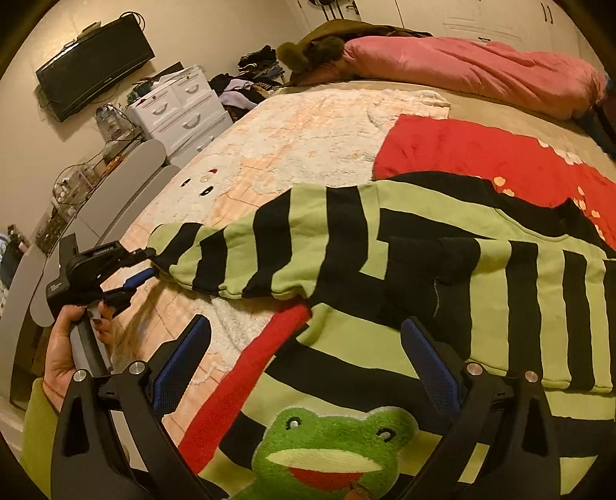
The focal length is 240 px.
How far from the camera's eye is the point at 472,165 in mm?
255

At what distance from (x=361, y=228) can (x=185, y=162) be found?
1.37m

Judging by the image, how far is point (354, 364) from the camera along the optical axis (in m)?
0.17

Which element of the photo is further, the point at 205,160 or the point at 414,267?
the point at 205,160

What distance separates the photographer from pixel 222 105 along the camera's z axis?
130.3 cm

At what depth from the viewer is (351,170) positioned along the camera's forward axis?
33.9cm

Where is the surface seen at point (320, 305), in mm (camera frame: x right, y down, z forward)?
(13, 45, 199)

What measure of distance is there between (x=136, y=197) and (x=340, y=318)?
4.148 feet

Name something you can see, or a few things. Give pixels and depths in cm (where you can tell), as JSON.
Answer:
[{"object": "red cloth", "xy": [481, 154], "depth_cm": 26.0}, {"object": "pink duvet", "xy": [481, 73]}, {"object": "wall-mounted television", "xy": [92, 65]}]

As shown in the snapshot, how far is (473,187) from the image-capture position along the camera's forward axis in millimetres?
224

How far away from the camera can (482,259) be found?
0.555 feet

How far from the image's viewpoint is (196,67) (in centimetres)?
104.3

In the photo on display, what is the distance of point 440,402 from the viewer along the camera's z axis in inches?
2.46

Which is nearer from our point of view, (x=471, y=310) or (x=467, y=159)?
(x=471, y=310)

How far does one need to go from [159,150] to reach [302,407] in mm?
1349

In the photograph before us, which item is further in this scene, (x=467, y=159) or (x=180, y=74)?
(x=180, y=74)

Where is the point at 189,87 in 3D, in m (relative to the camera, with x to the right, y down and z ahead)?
(-0.725, -1.037, 1.069)

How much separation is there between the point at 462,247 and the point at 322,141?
0.34 m
